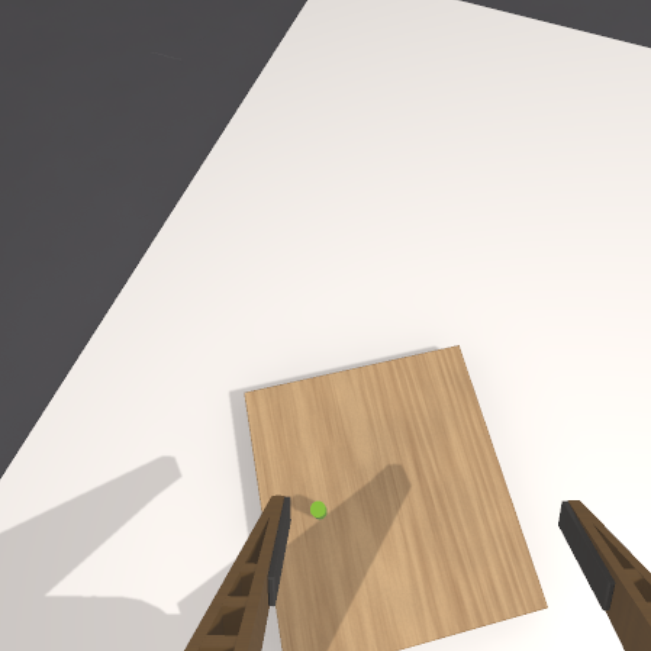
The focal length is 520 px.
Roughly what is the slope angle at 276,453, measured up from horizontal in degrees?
0 deg.
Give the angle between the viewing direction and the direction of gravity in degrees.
24 deg.
